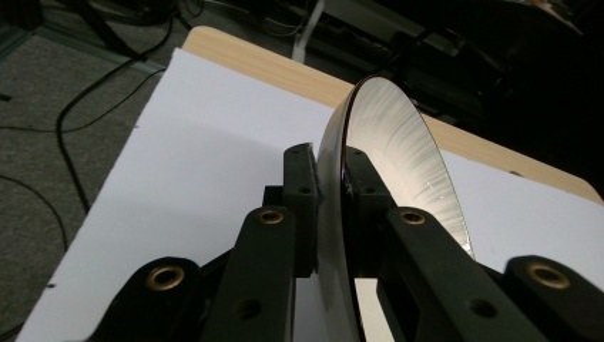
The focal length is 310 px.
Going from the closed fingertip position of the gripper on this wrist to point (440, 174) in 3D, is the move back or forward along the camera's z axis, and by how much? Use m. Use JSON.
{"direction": "forward", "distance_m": 0.086}

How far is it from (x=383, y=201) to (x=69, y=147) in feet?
3.548

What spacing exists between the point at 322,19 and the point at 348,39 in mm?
187

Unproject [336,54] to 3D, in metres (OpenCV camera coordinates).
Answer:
(0.196, -0.656, 1.741)

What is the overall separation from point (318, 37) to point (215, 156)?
5.513 feet

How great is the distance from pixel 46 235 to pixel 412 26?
1.516 m

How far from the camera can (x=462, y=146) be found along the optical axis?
1.598 ft

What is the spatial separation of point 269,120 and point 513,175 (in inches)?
14.83

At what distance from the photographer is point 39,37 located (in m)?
1.073

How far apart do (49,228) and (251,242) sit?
944 mm

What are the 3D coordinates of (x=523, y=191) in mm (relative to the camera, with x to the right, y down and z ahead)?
(317, 29, 439)

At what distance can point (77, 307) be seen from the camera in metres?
0.168

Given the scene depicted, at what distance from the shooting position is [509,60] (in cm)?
106.5

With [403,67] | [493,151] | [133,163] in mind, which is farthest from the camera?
[403,67]

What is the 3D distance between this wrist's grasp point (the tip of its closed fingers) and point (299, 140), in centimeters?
20.1

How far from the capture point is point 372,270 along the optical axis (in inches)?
3.38

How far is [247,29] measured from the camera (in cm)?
160.8

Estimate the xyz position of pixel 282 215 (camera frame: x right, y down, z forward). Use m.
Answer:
(-0.005, 0.011, 0.075)

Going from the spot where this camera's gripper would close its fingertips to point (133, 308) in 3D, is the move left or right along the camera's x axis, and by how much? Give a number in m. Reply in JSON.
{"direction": "left", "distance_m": 0.038}

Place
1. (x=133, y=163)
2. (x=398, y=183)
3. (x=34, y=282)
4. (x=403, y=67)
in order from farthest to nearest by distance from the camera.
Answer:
(x=403, y=67)
(x=34, y=282)
(x=133, y=163)
(x=398, y=183)

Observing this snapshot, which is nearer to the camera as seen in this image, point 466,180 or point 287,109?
point 287,109

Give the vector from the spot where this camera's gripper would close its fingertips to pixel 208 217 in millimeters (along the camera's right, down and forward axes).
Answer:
(-79, 27, 115)

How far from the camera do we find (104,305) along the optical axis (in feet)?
0.570

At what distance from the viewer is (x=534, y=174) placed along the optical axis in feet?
1.765

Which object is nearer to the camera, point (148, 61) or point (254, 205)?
point (254, 205)

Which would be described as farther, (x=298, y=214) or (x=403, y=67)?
(x=403, y=67)

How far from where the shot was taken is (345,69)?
1.733m
